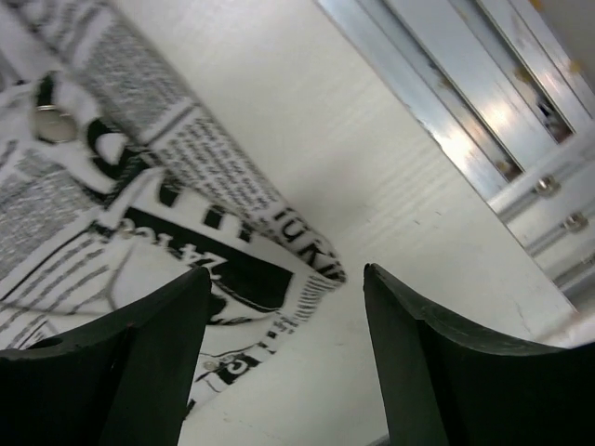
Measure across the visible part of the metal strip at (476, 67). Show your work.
Real size ≈ 1.9 cm
Edge pixels: (456, 85), (490, 57)
Size in pixels = √((490 - 456)² + (85 - 57)²) = 44 px
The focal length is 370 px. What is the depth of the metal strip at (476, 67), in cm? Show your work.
Distance = focal length × real size / size in pixels = 370 × 1.9 / 44 = 16.0 cm
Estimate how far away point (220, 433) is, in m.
0.262
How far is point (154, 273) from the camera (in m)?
0.212
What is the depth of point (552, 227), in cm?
19.6
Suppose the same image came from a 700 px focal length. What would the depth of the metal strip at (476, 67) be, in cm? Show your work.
Distance = focal length × real size / size in pixels = 700 × 1.9 / 44 = 30.2 cm
